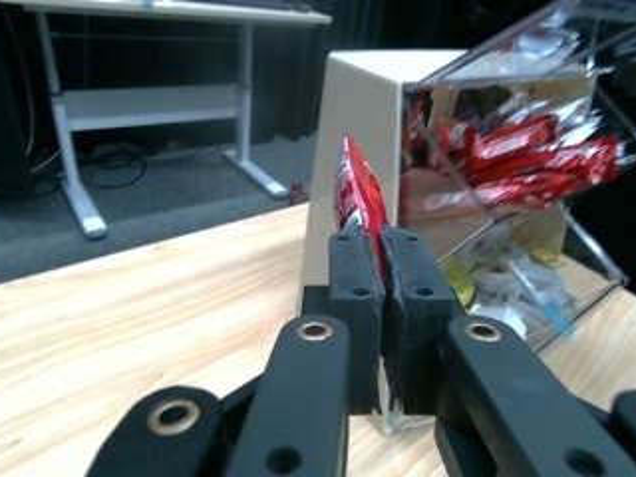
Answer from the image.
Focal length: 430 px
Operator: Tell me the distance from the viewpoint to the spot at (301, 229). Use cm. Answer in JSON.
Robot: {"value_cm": 55.7}
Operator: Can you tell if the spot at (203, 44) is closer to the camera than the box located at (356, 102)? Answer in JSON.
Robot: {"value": false}
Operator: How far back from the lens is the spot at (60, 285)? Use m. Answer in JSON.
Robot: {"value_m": 0.419}
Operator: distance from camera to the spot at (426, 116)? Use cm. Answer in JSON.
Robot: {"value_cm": 25.8}
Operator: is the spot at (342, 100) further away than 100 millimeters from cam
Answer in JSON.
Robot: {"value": true}
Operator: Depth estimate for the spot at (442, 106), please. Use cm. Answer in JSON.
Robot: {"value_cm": 27.2}
